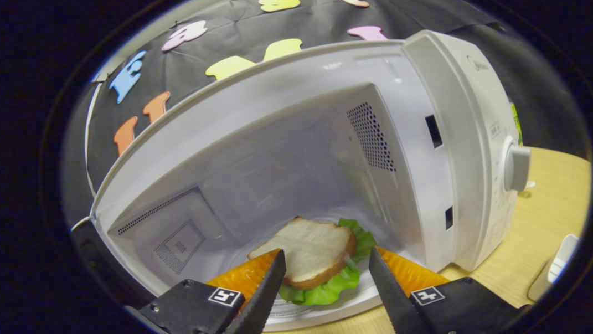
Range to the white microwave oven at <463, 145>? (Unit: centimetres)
approx. 7.7 centimetres
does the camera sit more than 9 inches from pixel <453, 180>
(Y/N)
N
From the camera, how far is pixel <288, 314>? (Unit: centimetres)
approx. 12.2 centimetres
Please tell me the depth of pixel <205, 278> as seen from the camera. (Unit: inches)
approx. 7.7 inches
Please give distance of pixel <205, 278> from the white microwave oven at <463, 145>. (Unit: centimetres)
approx. 35.0 centimetres
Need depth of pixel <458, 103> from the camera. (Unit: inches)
approx. 2.7 inches
